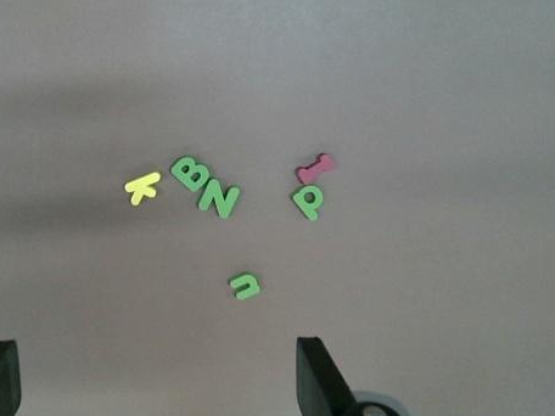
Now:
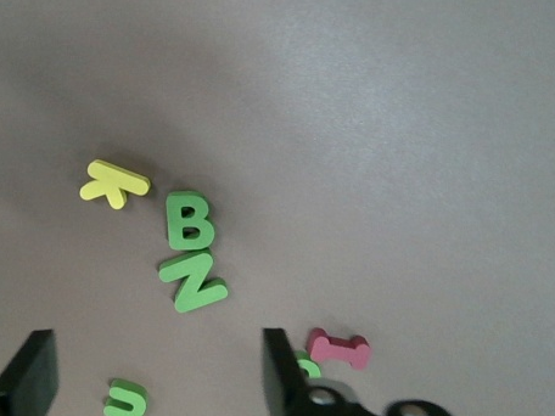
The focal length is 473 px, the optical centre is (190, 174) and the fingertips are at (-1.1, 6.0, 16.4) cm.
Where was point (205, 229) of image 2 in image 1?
[200, 169]
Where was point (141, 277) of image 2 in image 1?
[195, 217]
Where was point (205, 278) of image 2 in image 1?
[222, 192]
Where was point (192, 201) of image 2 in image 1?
[183, 162]
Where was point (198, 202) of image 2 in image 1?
[186, 160]
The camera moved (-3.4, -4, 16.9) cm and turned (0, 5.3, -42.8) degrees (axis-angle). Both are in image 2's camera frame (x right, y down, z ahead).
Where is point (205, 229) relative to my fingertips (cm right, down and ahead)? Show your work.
Match in image 1: (200, 169)
Lens distortion: small
Corrected for the turn = (200, 169) rotated by (0, -5.3, 42.8) degrees = (161, 162)
Disparity in y = 162 - 229 = -67 px
Pixels from centre = 162 - 174 = -12 px
Depth = (focal length * move down - pixels from centre * move ahead) / disparity = (473 * (-4) - (-12) * 16.9) / (-67) = (-1892 - (-202.8)) / (-67) = -1689.2 / (-67) = 25.2 cm
Right of the camera = (x - centre x) * depth / focal length = (205 - 190) * 25.2 / 473 = 0.8 cm
Down from the camera = (y - centre y) * depth / focal length = (229 - 174) * 25.2 / 473 = 2.9 cm
Offset = (right, down, depth) - fingertips = (0.8, 2.9, 25.2) - (-1.1, 6.0, 16.4) = (1.9, -3.1, 8.8) cm
Between the fingers? no
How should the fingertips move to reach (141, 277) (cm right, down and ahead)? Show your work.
Match in image 1: (195, 217)
Lens distortion: small
Corrected for the turn = (195, 217) rotated by (0, -5.3, 42.8) degrees = (124, 193)
Disparity in y = 193 - 277 = -84 px
Pixels from centre = 193 - 174 = 19 px
Depth = (focal length * move down - pixels from centre * move ahead) / disparity = (473 * (-4) - 19 * 16.9) / (-84) = (-1892 - 321.1) / (-84) = -2213.1 / (-84) = 26.3 cm
Right of the camera = (x - centre x) * depth / focal length = (141 - 190) * 26.3 / 473 = -2.7 cm
Down from the camera = (y - centre y) * depth / focal length = (277 - 174) * 26.3 / 473 = 5.7 cm
Offset = (right, down, depth) - fingertips = (-2.7, 5.7, 26.3) - (-1.1, 6.0, 16.4) = (-1.6, -0.3, 9.9) cm
Between the fingers? no
